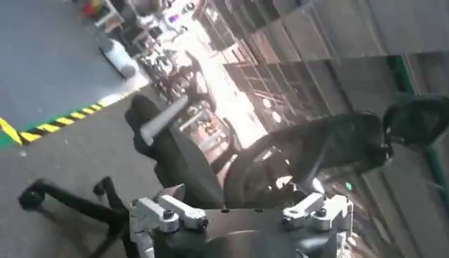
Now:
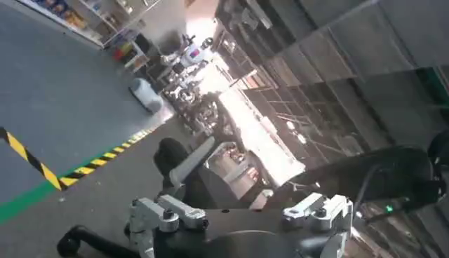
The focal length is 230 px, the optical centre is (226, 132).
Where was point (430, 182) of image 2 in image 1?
[380, 149]
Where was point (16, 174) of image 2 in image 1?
out of view
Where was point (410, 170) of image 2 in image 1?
[365, 136]
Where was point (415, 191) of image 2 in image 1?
[367, 156]
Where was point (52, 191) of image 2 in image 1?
[12, 145]
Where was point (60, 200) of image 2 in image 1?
[21, 154]
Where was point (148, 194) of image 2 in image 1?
[118, 158]
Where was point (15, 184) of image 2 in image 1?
out of view
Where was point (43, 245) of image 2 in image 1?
[1, 196]
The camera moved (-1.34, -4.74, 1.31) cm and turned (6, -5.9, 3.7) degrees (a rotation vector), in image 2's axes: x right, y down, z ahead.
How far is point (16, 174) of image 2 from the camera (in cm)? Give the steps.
Same point in image 1: out of view, so can't triangulate
Estimated depth ≈ 83.2 cm
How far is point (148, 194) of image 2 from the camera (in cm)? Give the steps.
Same point in image 1: (118, 158)
Lens distortion: small
Without the rotation = (118, 158) rotated by (-6, 5.9, -3.7) degrees = (147, 187)
Disparity in y = 187 − 194 = -7 px, too small to triangulate
Estimated depth ≈ 153.7 cm
